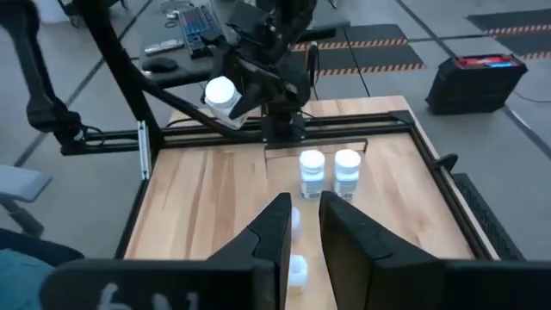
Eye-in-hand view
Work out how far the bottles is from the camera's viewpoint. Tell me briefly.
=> It's 45.4 cm away.
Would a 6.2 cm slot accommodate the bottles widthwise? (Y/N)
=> Y
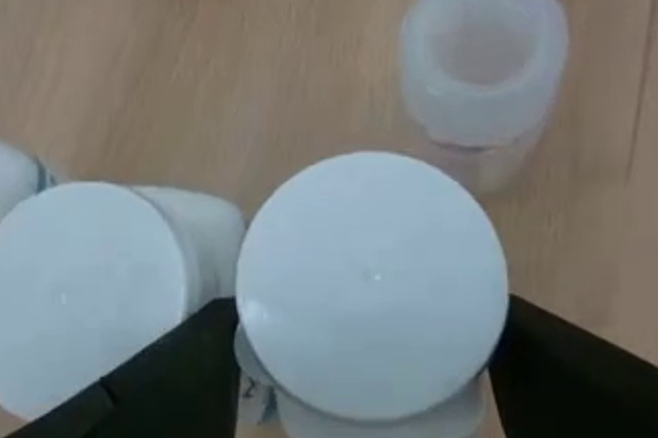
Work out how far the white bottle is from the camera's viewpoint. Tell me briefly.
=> It's 9.8 cm away.
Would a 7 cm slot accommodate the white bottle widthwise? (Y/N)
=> Y
